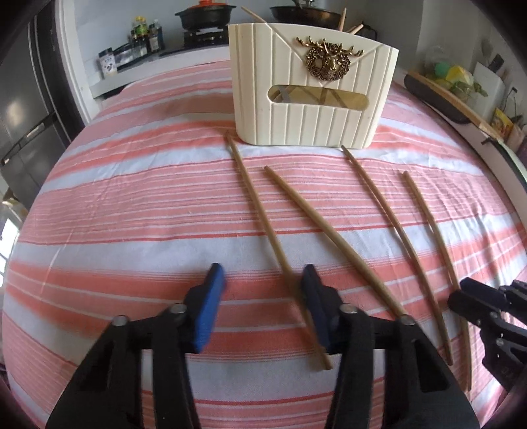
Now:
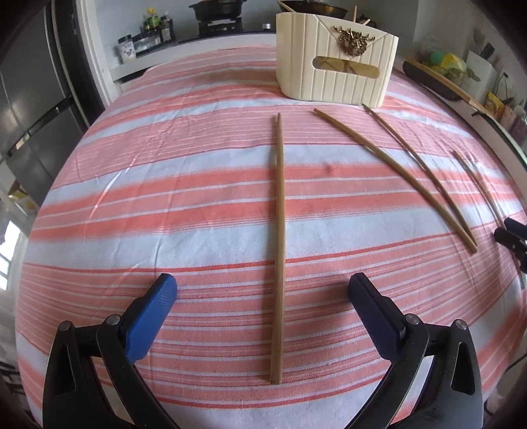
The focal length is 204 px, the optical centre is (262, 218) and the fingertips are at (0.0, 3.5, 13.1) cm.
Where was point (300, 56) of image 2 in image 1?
[250, 87]
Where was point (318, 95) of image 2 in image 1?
[280, 139]
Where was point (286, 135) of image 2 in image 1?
[213, 220]
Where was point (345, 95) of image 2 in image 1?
[318, 136]
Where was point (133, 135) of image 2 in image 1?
[77, 194]
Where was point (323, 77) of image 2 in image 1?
[285, 114]
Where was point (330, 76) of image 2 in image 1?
[295, 112]
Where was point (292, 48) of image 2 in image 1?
[239, 75]
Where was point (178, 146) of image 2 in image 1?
[104, 224]
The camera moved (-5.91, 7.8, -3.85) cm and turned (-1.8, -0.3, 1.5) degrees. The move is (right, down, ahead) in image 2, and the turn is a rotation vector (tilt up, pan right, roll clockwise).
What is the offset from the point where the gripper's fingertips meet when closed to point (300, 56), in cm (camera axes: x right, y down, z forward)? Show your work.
Same point in image 1: (250, 87)
Lens distortion: too large to triangulate
Estimated depth ≈ 18.7 cm
Right of the camera ≈ 4.7 cm
Down from the camera ≈ -19.6 cm
From the fingertips = (right, down, depth) − fingertips = (4.7, -19.6, 18.7) − (0.0, 3.5, 13.1) = (4.7, -23.1, 5.6) cm
Would closing now pinch that exact spot? no
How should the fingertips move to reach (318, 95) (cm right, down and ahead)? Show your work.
Same point in image 1: (280, 139)
Lens distortion: too large to triangulate
Estimated depth ≈ 23.1 cm
Right of the camera ≈ 7.7 cm
Down from the camera ≈ -16.5 cm
From the fingertips = (right, down, depth) − fingertips = (7.7, -16.5, 23.1) − (0.0, 3.5, 13.1) = (7.7, -20.0, 10.0) cm
Would closing now pinch that exact spot? no
